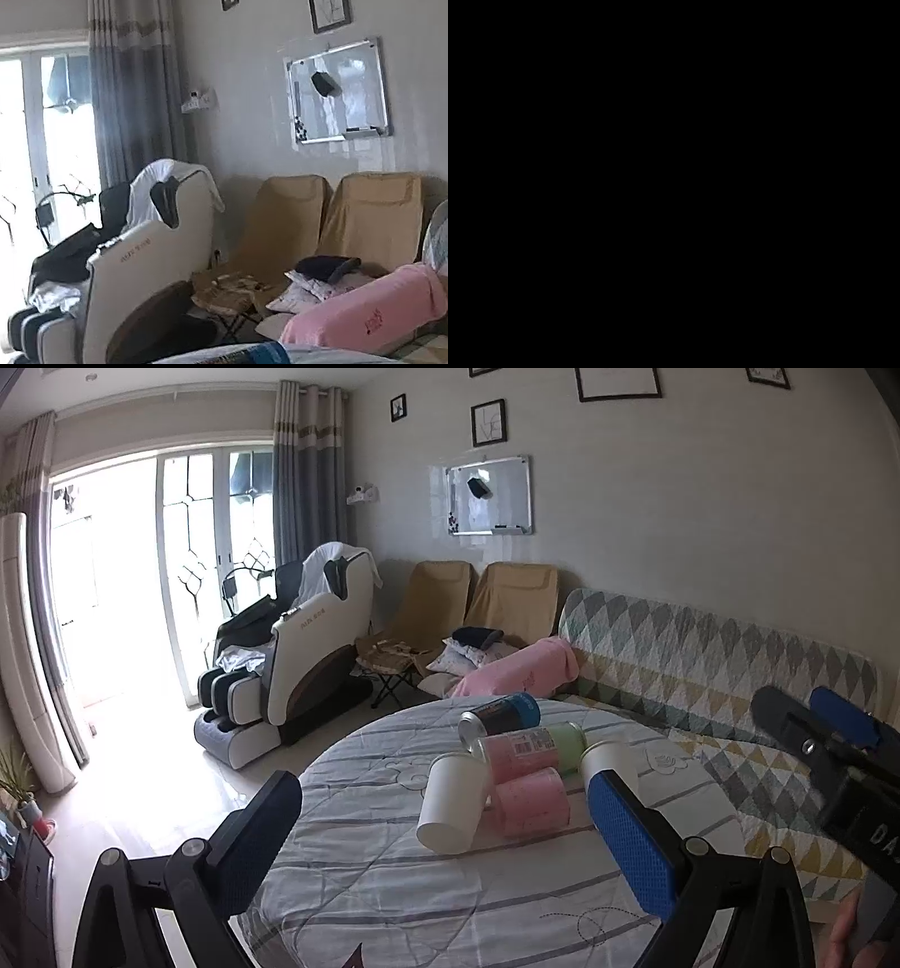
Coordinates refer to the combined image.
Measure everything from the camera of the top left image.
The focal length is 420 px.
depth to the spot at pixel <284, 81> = 7.1 feet
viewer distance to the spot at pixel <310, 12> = 6.4 feet
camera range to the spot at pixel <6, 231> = 8.4 feet
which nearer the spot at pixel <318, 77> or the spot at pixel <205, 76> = the spot at pixel <318, 77>
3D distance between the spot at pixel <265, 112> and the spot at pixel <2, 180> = 5.7 feet
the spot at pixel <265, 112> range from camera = 7.6 feet
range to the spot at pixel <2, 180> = 8.4 feet
